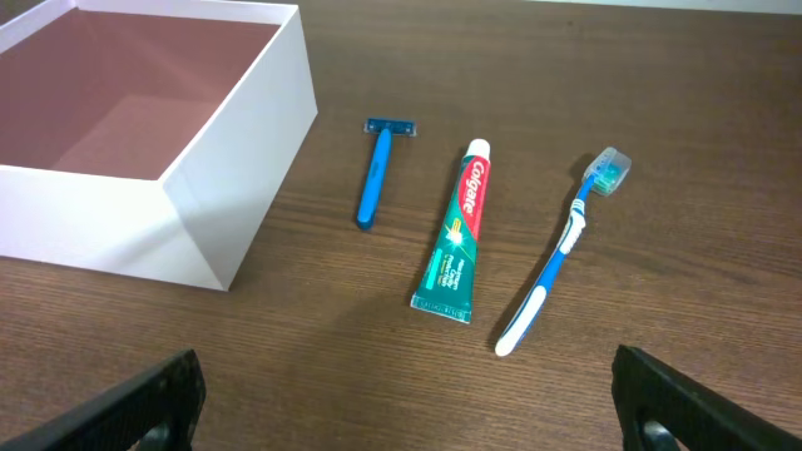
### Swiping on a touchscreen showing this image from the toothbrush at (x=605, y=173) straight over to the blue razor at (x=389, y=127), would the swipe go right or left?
left

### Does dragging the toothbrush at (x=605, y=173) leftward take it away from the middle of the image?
no

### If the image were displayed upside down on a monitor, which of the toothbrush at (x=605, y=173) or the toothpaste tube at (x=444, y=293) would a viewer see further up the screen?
the toothpaste tube

